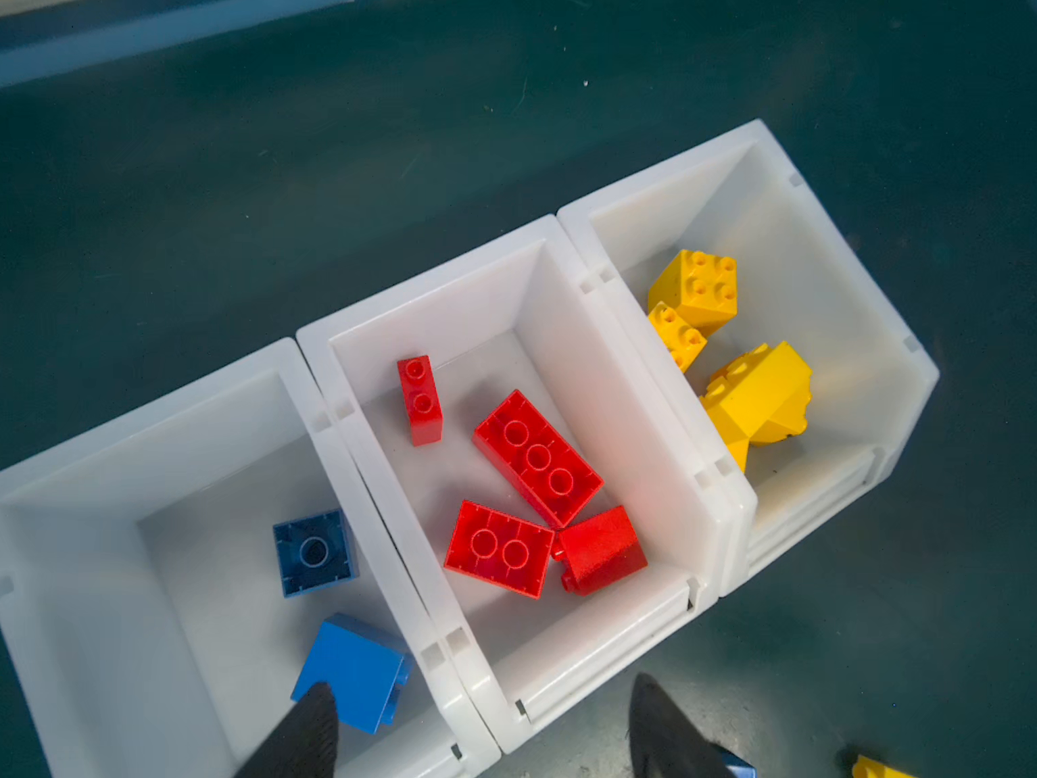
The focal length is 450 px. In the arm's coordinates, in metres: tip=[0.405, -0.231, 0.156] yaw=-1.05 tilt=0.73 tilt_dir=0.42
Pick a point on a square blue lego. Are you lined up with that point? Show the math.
Square blue lego: at (361, 660)
Where the gripper would land, going straight down: (460, 628)
Error right in the image ≈ -0.039 m
Error up in the image ≈ -0.018 m
Image right, in the arm's axes = (cos(yaw), sin(yaw)) = (cos(-1.05), sin(-1.05)) = (0.498, -0.867)
Image up, in the arm's axes = (-sin(yaw), cos(yaw)) = (0.867, 0.498)
Move = error right · image right + error up · image up = -0.039 · (0.498, -0.867) + (-0.018) · (0.867, 0.498) = (-0.035, 0.025) m
Target = tip + move = (0.405, -0.231) + (-0.035, 0.025) = (0.370, -0.206) m
Distance to move = √((-0.035)² + 0.025²) = 0.043 m
Lined up (within 0.02 m)? 0.043 ≥ 0.02, so no
